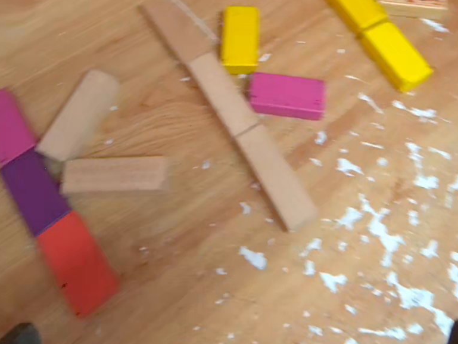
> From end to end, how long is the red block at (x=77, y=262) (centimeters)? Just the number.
6.1
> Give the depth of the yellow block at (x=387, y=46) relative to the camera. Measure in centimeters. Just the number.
34.4
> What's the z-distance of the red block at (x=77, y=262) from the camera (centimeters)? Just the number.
26.7
